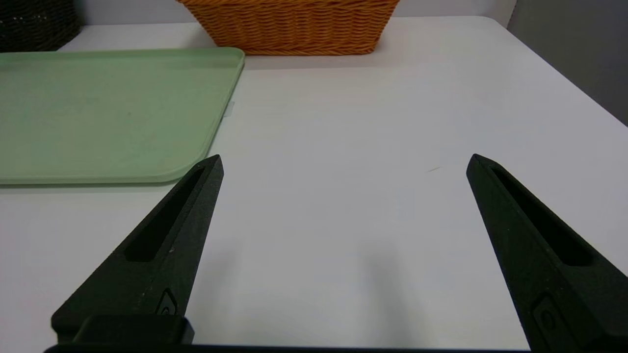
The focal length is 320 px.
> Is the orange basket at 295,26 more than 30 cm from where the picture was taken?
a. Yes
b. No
a.
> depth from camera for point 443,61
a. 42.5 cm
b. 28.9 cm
a.
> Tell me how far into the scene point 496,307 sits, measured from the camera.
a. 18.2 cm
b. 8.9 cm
a.
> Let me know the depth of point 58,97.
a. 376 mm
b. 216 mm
a.
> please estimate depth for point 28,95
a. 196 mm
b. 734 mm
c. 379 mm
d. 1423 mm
c.
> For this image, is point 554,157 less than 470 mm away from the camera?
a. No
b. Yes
b.
